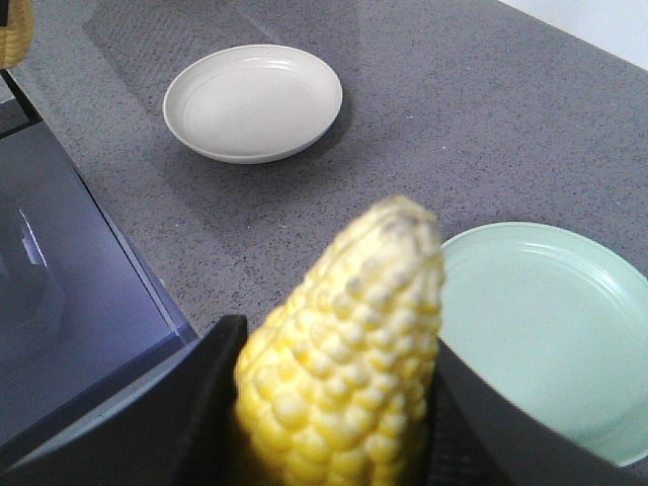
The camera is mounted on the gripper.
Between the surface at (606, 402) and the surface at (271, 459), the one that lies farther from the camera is the surface at (606, 402).
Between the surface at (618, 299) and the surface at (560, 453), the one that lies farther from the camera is the surface at (618, 299).
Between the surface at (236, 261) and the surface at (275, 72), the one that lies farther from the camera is the surface at (275, 72).
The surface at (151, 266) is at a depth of 17.7 in.
